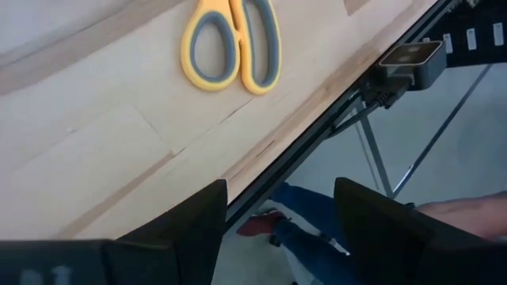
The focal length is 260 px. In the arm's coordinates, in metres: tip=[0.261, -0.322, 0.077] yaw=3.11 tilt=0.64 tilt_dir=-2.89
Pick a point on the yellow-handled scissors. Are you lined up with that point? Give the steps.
Yellow-handled scissors: at (215, 11)
Spot straight below the gripper: (200, 155)
Error right in the picture ≈ 0.014 m
Error up in the picture ≈ 0.094 m
Picture right, in the arm's axes = (cos(yaw), sin(yaw)) = (cos(3.11), sin(3.11)) = (-1.000, 0.032)
Picture up, in the arm's axes = (-sin(yaw), cos(yaw)) = (-0.032, -1.000)
Move = error right * picture right + error up * picture up = 0.014 * (-1.000, 0.032) + 0.094 * (-0.032, -1.000) = (-0.017, -0.094) m
New position = tip + move = (0.261, -0.322) + (-0.017, -0.094) = (0.244, -0.416) m
Length of the move = sqrt((-0.017)^2 + (-0.094)^2) = 0.096 m
Lined up (within 0.02 m)? 0.096 >= 0.02, so no
